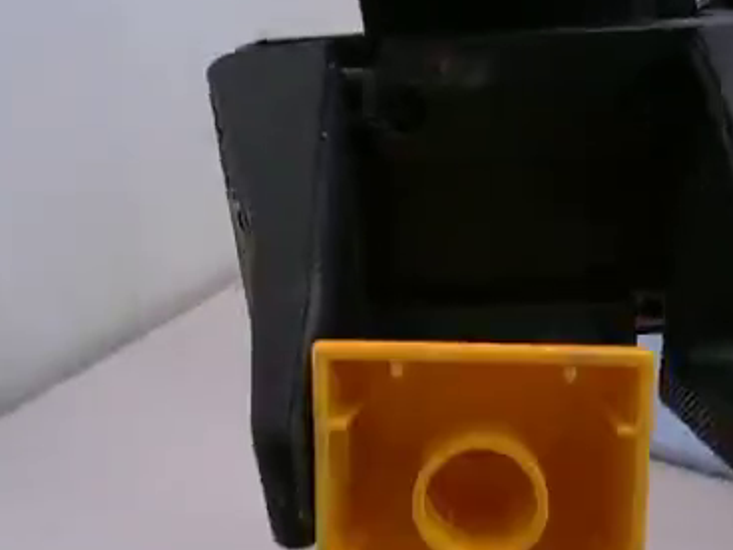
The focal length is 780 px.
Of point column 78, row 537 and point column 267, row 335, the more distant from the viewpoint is point column 78, row 537.
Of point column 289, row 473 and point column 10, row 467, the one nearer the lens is point column 289, row 473.
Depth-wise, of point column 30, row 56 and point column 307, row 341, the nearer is point column 307, row 341.
